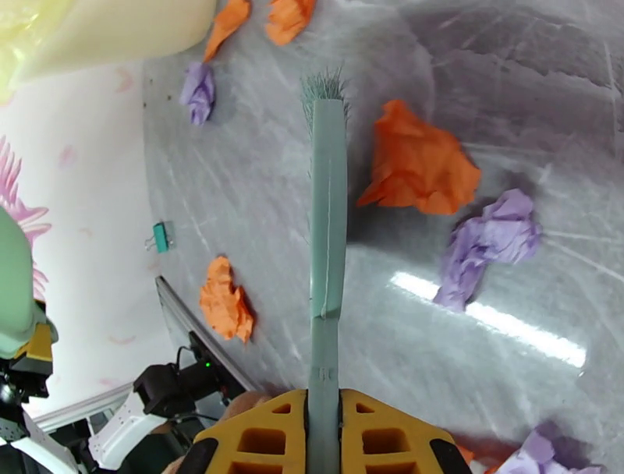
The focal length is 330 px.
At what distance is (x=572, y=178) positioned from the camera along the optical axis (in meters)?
0.106

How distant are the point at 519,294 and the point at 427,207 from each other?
0.214ft

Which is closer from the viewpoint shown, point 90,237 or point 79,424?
point 90,237

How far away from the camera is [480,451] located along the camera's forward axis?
0.171m

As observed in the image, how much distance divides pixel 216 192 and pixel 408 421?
0.320 m

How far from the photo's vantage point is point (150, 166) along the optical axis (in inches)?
20.76

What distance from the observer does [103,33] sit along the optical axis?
195mm

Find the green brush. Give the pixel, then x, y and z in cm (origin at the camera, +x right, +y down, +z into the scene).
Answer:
(327, 196), at (0.2, -1.1, 8.6)

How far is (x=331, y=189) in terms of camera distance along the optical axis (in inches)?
3.39

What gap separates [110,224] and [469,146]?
2.315 ft

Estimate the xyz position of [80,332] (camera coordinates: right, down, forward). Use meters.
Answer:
(-0.582, 0.229, 0.603)

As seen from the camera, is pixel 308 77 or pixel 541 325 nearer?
pixel 541 325

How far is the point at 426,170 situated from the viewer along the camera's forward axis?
0.514 ft

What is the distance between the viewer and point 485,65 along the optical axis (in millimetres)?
121

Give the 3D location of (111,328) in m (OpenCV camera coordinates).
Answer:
(-0.518, 0.225, 0.666)

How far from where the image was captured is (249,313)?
1.174ft

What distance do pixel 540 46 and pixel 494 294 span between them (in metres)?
0.123

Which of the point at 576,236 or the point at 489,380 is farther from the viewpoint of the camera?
the point at 489,380
